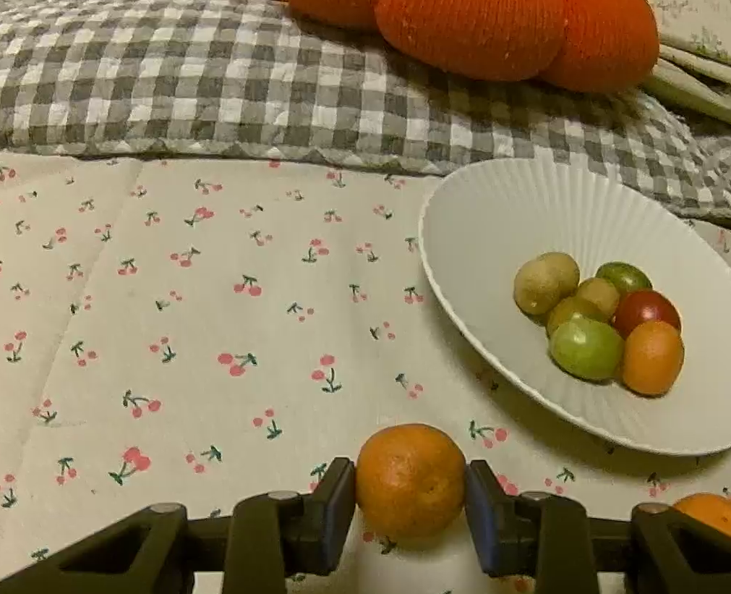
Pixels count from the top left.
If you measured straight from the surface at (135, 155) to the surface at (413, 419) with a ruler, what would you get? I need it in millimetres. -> 252 millimetres.
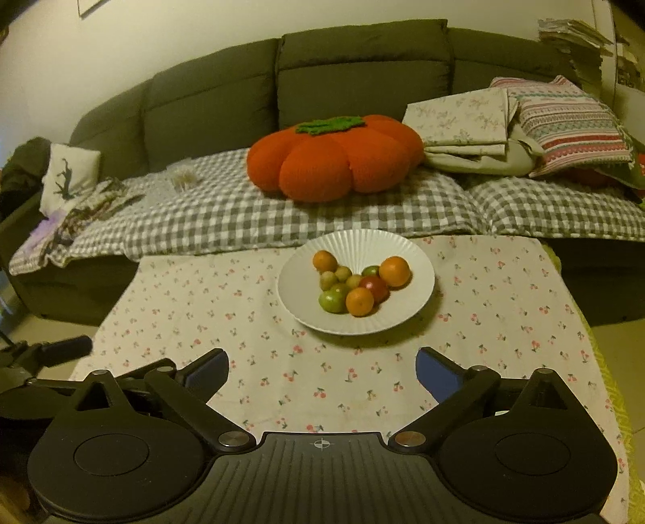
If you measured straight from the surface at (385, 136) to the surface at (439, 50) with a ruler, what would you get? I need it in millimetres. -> 577 millimetres.
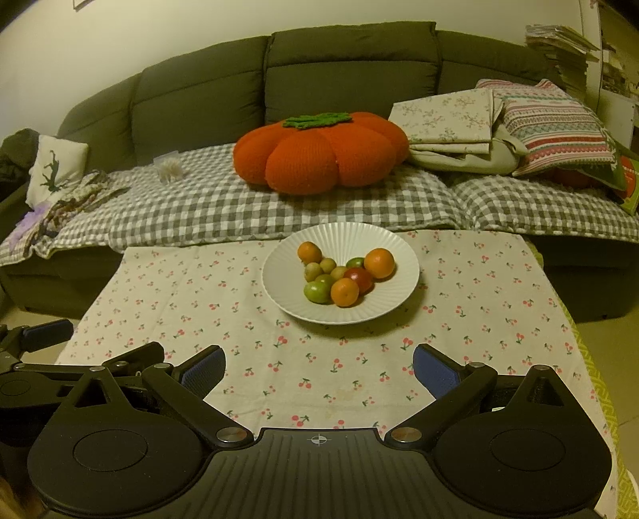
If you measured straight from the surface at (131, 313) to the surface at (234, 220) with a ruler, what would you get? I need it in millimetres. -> 252 millimetres.
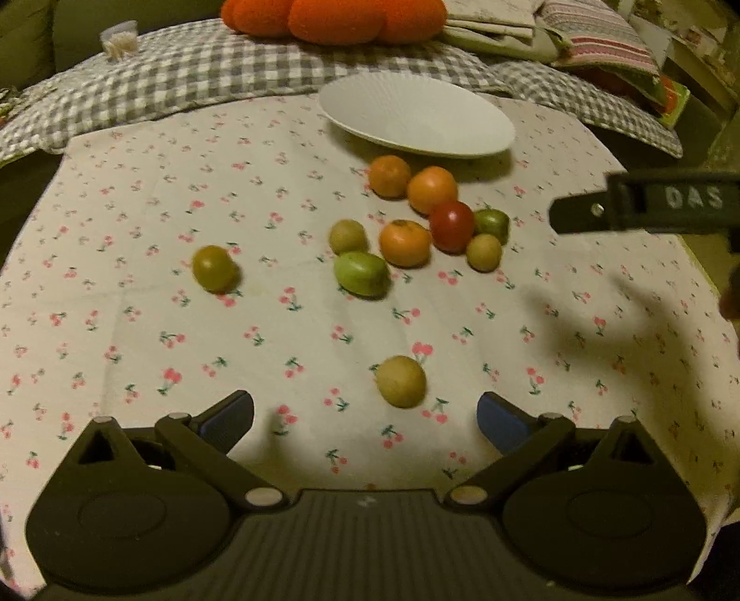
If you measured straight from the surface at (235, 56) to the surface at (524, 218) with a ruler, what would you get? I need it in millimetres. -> 424 millimetres.
